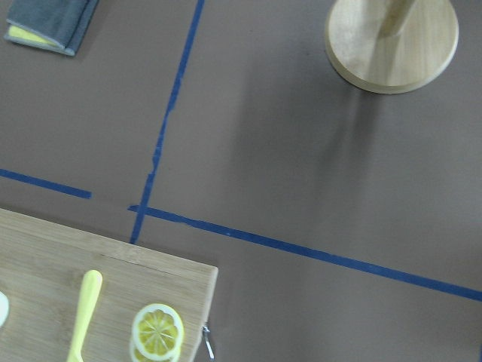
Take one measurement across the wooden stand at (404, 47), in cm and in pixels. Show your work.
Actual size ≈ 14.5 cm
Edge pixels: (326, 47), (456, 47)
Size in pixels = 456 - 326 = 130 px
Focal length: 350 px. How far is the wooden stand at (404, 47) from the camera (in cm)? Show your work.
Depth = focal length × actual size / size in pixels = 350 × 14.5 / 130 = 39.0 cm
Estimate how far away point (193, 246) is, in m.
0.411
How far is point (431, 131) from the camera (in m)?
0.392
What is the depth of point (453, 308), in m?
0.361
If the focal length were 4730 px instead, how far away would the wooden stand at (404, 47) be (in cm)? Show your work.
Depth = focal length × actual size / size in pixels = 4730 × 14.5 / 130 = 527.6 cm
